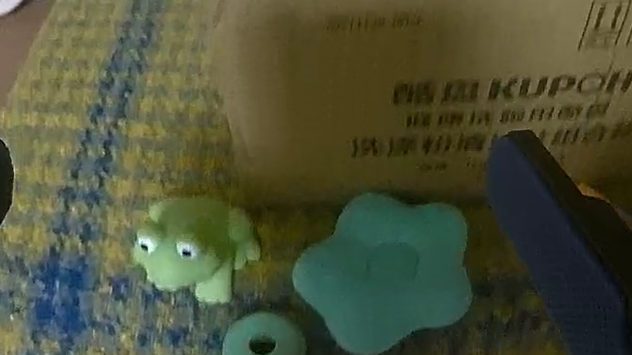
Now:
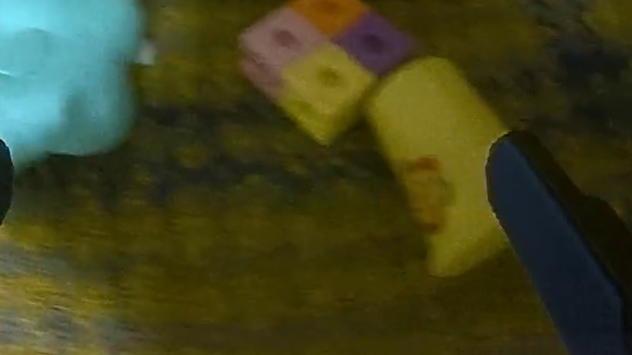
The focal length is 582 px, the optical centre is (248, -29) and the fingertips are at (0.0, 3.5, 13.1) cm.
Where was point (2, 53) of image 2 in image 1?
[374, 263]
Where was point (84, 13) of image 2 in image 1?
[432, 229]
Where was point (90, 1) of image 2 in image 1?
[434, 219]
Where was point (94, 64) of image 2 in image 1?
[447, 266]
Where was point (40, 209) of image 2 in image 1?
out of view
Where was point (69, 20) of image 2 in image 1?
[423, 235]
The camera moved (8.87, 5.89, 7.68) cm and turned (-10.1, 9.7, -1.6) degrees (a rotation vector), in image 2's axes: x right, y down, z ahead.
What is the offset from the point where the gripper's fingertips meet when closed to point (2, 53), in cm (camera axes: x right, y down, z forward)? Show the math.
In image 1: (374, 263)
Lens distortion: too large to triangulate
Estimated depth ≈ 16.5 cm
Right of the camera ≈ -7.5 cm
Down from the camera ≈ 2.5 cm
Offset = (right, down, depth) - fingertips = (-7.5, 2.5, 16.5) - (0.0, 3.5, 13.1) = (-7.5, -1.0, 3.4) cm
Between the fingers? no
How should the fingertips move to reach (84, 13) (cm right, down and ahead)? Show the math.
In image 1: (432, 229)
Lens distortion: too large to triangulate
Estimated depth ≈ 17.7 cm
Right of the camera = (x - centre x) × depth / focal length = (84 - 248) × 17.7 / 582 = -5.0 cm
Down from the camera = (y - centre y) × depth / focal length = (13 - (-29)) × 17.7 / 582 = 1.3 cm
Offset = (right, down, depth) - fingertips = (-5.0, 1.3, 17.7) - (0.0, 3.5, 13.1) = (-5.0, -2.2, 4.6) cm
Between the fingers? no
